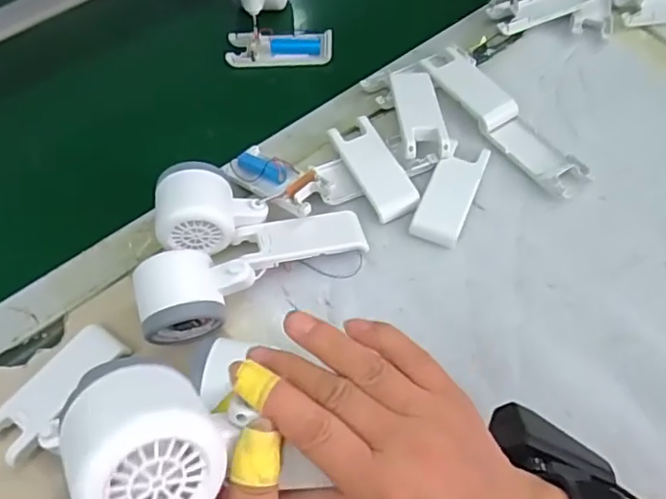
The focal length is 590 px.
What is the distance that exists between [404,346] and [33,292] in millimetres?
333

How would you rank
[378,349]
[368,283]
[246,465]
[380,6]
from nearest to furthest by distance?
1. [246,465]
2. [378,349]
3. [368,283]
4. [380,6]

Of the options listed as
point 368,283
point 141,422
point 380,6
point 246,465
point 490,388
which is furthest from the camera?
point 380,6

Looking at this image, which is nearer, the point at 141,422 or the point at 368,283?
the point at 141,422

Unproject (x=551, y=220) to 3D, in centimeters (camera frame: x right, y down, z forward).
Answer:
(17.5, -2.3, 47.4)

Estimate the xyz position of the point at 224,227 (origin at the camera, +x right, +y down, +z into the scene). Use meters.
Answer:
(-0.082, -0.016, 0.449)

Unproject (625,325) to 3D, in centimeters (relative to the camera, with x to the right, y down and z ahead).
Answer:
(21.1, 5.5, 42.9)

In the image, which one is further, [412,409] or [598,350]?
[598,350]

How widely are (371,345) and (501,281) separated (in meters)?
0.208

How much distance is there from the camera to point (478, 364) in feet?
1.375

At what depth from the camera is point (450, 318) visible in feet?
1.459

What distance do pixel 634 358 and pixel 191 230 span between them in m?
0.331

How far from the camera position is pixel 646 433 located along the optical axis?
0.397 m

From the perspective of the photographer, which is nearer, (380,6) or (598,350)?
(598,350)

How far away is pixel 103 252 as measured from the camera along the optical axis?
0.483 meters

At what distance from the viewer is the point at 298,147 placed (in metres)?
0.529

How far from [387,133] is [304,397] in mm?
316

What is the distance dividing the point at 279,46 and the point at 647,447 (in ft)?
1.518

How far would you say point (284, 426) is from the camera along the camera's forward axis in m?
0.256

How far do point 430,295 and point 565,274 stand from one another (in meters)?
0.104

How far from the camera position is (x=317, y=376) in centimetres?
27.1

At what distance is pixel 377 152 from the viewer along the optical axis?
0.501 metres

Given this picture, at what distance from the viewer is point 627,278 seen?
1.458 feet
